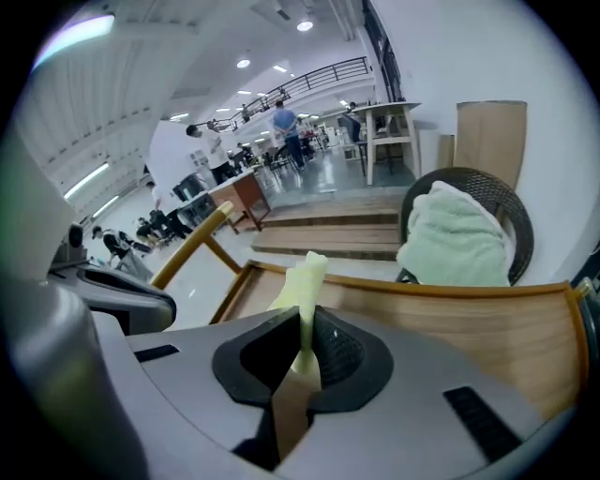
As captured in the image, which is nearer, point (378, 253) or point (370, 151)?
point (378, 253)

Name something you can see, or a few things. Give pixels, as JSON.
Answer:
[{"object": "cloth", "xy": [303, 278]}]

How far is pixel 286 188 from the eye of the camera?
2.19 m

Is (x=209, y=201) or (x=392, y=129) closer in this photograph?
(x=392, y=129)

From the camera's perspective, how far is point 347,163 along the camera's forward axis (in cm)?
230.7

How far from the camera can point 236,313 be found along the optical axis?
8.90 inches

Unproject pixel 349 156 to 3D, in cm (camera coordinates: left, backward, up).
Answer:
(-85.5, -254.9, 165.7)

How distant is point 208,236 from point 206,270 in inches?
73.46

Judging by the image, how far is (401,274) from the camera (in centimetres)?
48.2

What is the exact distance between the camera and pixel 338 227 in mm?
1272

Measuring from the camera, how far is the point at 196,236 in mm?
211

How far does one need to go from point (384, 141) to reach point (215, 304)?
2.18 meters

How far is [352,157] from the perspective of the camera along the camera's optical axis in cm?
252.8

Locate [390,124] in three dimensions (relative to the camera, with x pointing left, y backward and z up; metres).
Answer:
(-1.182, -1.501, 1.616)

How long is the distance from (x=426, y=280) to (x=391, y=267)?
22.81 inches

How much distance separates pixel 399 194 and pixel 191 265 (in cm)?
291.9

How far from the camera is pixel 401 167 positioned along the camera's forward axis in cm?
151.6

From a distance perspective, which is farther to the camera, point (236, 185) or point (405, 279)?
point (236, 185)
